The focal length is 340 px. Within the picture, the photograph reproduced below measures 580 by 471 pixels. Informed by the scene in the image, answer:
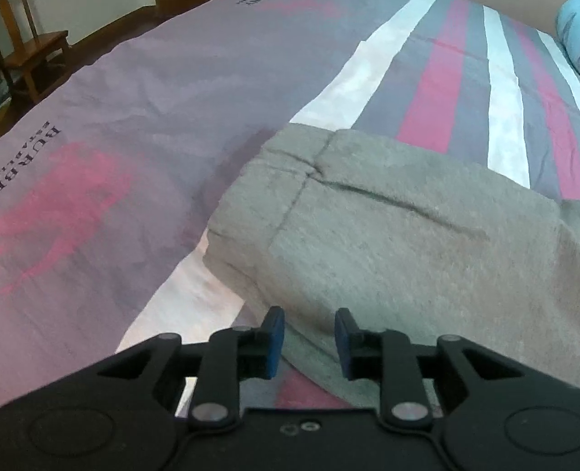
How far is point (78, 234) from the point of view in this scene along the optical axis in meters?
0.234

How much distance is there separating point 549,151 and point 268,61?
0.386 meters

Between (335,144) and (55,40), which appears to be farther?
(55,40)

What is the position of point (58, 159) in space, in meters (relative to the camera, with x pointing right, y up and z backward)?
(-0.236, 0.077, -0.280)

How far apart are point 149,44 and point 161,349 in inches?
19.33

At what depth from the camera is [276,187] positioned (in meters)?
0.225

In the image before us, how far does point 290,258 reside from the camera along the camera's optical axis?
19.5 cm

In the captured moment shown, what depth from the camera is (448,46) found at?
492mm

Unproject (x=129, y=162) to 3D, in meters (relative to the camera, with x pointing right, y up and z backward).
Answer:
(-0.147, 0.067, -0.279)

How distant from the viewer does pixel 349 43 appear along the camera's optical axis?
0.447 m

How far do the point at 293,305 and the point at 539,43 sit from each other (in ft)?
3.371

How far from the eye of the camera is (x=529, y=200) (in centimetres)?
24.4

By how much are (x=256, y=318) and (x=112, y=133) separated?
24.3 centimetres

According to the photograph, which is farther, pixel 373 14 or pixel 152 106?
pixel 373 14

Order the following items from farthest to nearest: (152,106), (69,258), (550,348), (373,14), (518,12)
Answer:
(518,12), (373,14), (152,106), (69,258), (550,348)

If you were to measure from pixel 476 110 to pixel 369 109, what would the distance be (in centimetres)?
15.7

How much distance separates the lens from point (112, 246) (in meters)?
0.230

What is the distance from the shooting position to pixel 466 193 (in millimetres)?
241

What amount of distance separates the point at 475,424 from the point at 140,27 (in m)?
2.273

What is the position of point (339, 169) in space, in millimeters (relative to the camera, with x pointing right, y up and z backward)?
(35, 47, -237)

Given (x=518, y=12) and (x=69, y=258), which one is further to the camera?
(x=518, y=12)

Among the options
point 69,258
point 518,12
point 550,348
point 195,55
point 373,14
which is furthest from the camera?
point 518,12

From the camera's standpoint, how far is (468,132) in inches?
13.29
